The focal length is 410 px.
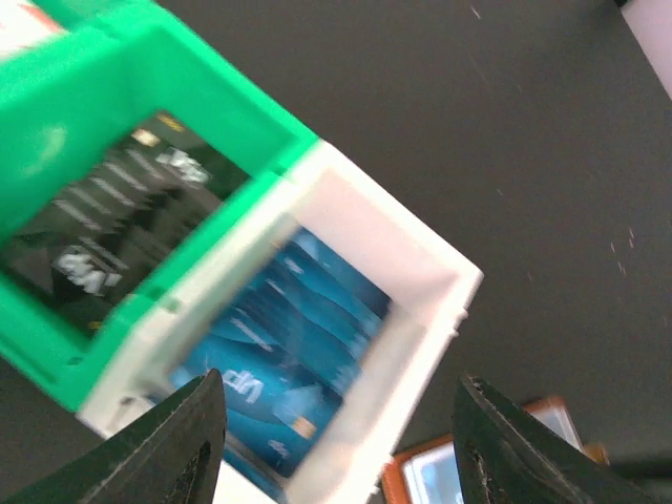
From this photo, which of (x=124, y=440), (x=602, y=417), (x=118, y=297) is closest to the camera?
(x=124, y=440)

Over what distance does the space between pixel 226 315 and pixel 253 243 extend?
5.9cm

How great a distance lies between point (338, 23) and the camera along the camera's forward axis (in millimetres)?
398

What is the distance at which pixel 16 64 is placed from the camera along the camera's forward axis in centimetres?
18.8

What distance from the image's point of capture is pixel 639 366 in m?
0.360

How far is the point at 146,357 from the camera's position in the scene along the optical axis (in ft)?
0.567

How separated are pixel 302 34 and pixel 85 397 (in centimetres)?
34.1

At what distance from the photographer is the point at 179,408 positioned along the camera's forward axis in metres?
0.072

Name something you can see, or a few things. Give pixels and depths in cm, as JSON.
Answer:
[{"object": "credit cards", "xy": [278, 362], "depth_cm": 24.1}, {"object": "green bin", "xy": [158, 63], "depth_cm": 24.4}, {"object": "white bin", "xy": [420, 263], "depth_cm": 24.8}]

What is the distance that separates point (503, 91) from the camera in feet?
1.461

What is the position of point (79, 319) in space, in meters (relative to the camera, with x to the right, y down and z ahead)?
(-0.140, 0.035, 0.221)

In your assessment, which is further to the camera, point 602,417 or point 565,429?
point 602,417

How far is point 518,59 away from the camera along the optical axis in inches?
18.93

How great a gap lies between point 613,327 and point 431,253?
0.801ft

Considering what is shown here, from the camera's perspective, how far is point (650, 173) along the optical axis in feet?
1.583

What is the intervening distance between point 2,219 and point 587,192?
49.2 centimetres

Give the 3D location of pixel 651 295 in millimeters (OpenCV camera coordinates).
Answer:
(310, 40, 400)

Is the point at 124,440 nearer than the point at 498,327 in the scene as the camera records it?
Yes
